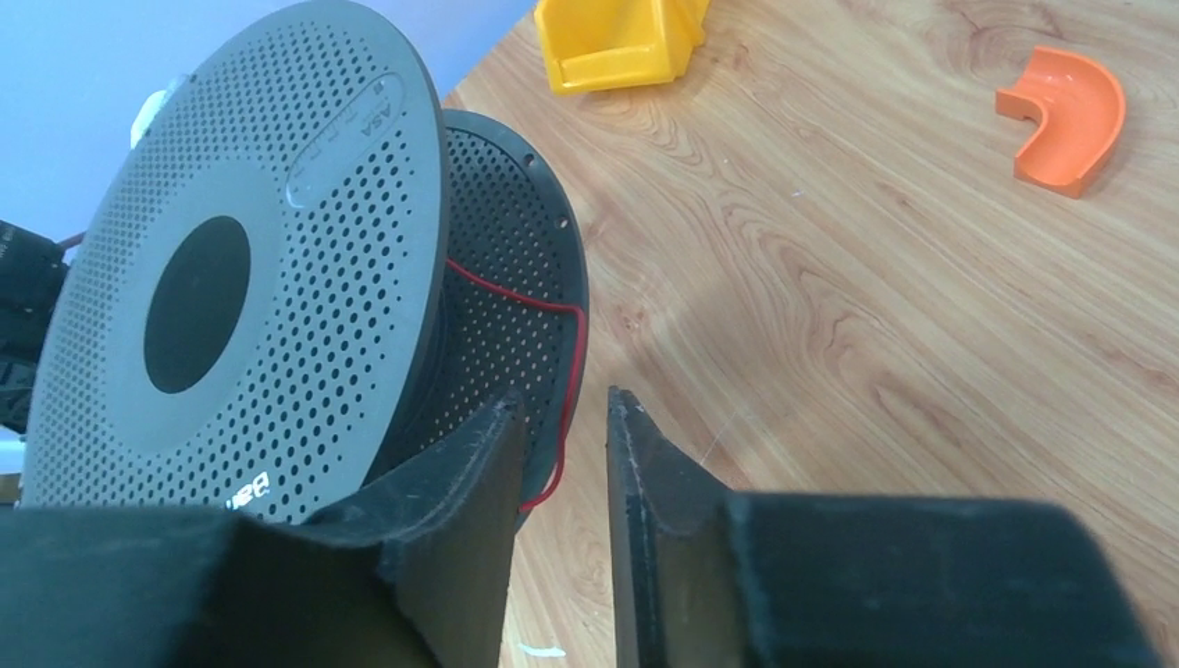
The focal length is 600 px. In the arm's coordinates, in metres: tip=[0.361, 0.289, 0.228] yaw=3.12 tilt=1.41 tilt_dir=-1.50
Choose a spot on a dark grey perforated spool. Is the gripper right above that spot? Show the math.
Dark grey perforated spool: pixel (509, 344)
Where the gripper would land: (777, 536)
Gap right in the picture ~ -0.027 m
Gap up in the picture ~ 0.028 m
Picture right, in the arm's axes = (cos(yaw), sin(yaw)) = (cos(3.12), sin(3.12)) = (-1.000, 0.022)
Picture up, in the arm's axes = (-sin(yaw), cos(yaw)) = (-0.022, -1.000)
Move = gap right * picture right + gap up * picture up = -0.027 * (-1.000, 0.022) + 0.028 * (-0.022, -1.000) = (0.026, -0.029) m
New position = tip + move = (0.361, 0.289) + (0.026, -0.029) = (0.387, 0.260) m
Distance to move = sqrt(0.026**2 + (-0.029)**2) = 0.039 m
Lined up (within 0.02 m)? 0.039 >= 0.02, so no
